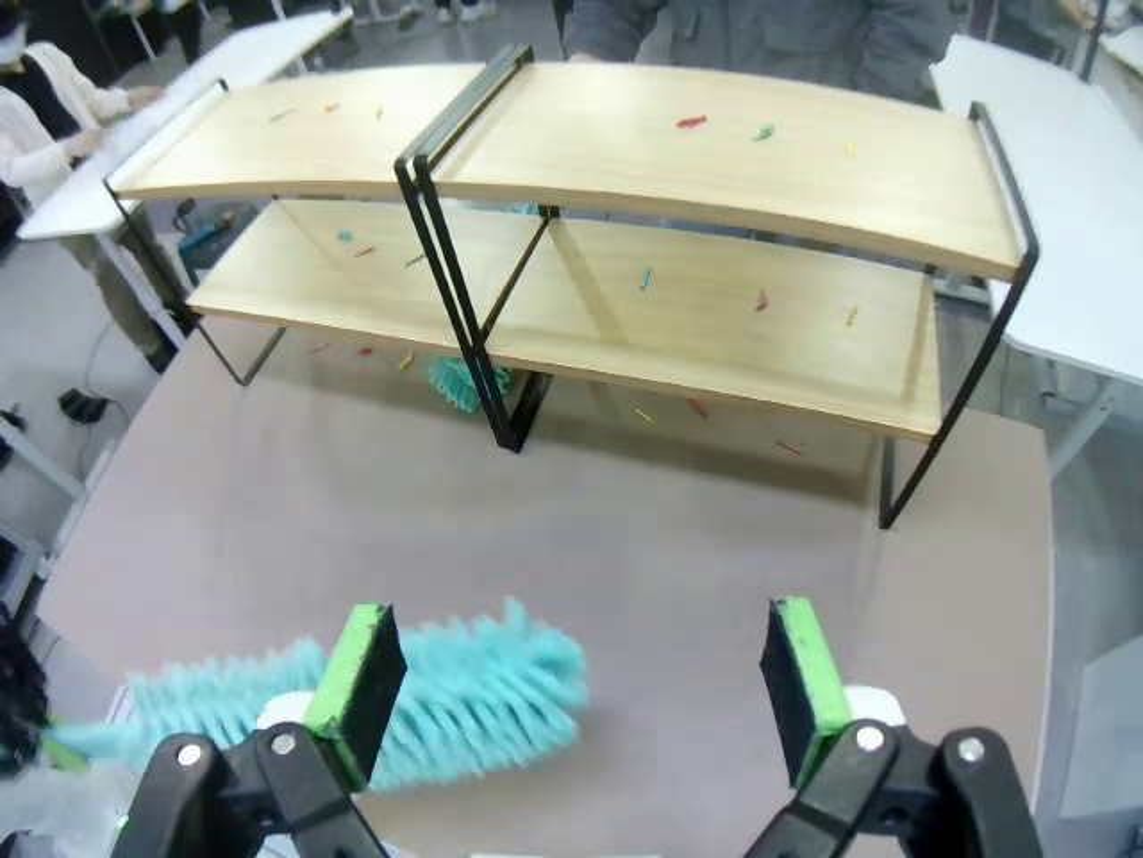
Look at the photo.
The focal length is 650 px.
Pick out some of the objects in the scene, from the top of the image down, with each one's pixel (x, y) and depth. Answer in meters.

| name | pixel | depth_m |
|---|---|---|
| white table | [252, 56] | 1.644 |
| white table | [1077, 165] | 0.868 |
| white table | [656, 535] | 0.622 |

